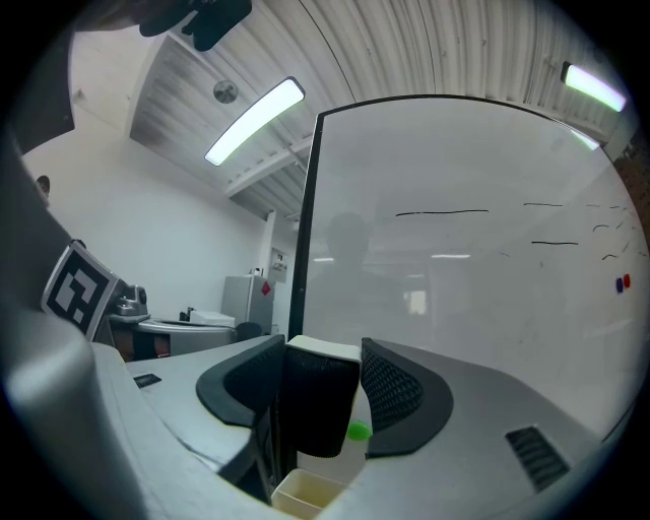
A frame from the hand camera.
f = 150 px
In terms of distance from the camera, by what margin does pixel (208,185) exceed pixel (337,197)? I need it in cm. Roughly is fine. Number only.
174
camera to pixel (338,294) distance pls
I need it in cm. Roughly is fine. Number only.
18
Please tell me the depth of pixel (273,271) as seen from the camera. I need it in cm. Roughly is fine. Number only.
282
